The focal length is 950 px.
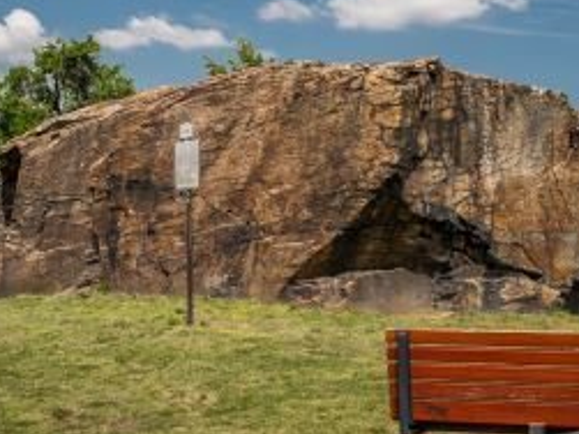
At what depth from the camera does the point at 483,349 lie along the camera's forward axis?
25.3 feet

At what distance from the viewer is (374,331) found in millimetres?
16860

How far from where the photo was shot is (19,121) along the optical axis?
50.6 m

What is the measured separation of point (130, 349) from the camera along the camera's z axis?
46.7ft

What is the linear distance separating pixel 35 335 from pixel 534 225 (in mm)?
11539

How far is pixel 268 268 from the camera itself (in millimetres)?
20609

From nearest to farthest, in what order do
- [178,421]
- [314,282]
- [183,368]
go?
[178,421]
[183,368]
[314,282]

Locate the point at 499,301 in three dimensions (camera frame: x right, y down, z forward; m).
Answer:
(4.68, 1.87, 21.08)

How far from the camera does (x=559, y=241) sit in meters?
22.0

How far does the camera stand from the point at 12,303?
2088cm

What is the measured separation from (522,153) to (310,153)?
5089 mm

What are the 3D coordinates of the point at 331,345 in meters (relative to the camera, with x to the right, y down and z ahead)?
(0.65, 1.97, 14.86)

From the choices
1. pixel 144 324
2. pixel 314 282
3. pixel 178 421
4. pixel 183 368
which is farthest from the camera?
pixel 314 282

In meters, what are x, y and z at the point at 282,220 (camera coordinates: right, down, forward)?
(-0.14, 0.06, 20.74)

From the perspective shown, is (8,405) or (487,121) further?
(487,121)

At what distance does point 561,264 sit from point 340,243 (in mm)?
5473

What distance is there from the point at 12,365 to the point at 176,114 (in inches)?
389

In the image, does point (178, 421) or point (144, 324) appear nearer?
point (178, 421)

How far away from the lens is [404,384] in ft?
26.4

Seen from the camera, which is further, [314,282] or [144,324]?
[314,282]

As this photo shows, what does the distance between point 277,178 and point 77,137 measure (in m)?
5.69

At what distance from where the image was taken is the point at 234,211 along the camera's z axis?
2110cm

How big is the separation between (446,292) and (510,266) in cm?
165
